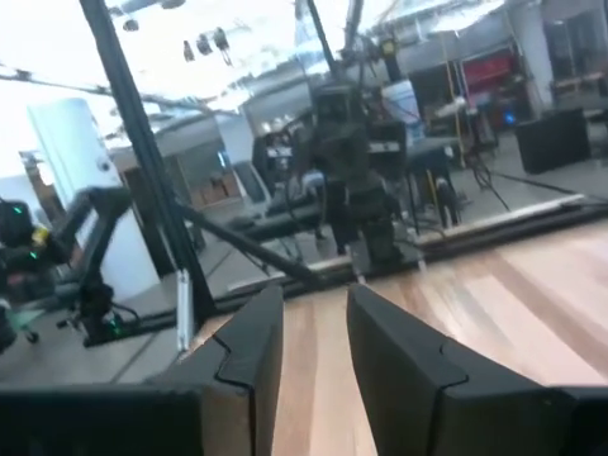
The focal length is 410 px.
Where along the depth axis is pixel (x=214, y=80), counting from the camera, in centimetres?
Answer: 444.2 centimetres.
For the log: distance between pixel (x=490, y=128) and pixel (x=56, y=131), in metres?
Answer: Looks like 4.409 metres.
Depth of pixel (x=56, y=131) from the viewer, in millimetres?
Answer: Roughly 3790 millimetres from the viewpoint.
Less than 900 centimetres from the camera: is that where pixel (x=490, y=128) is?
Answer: Yes.
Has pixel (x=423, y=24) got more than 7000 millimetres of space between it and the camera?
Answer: No.
